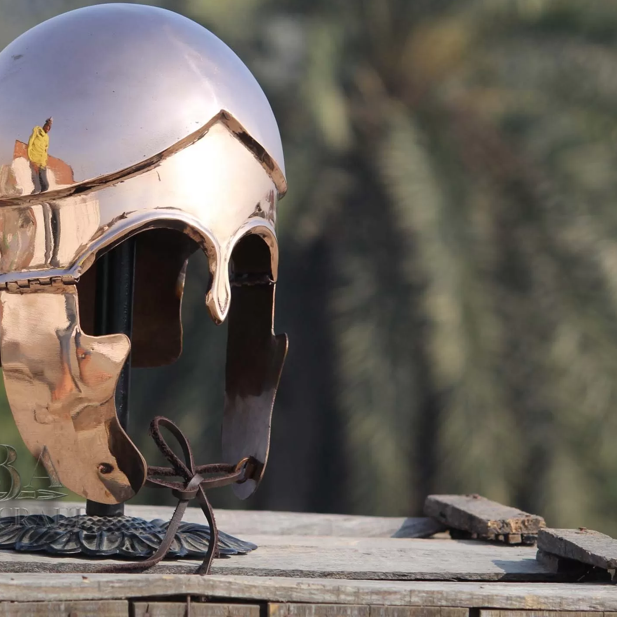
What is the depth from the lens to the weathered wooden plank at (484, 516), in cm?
705.5
